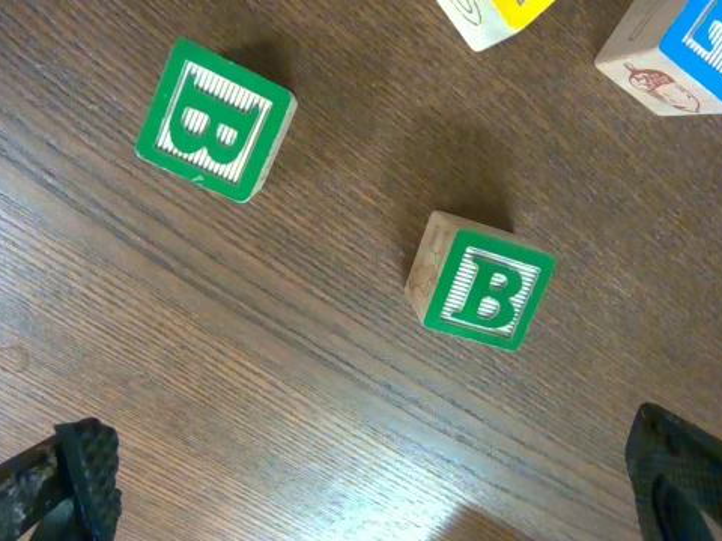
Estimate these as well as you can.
### Trimming the picture from its left side, which would disappear sooner: the block seen at (221,111) or the cube seen at (692,54)?
the block

### Would 'it's to the right of the block seen at (221,111)' be a correct hint for locating the cube seen at (692,54) in this photo?
yes

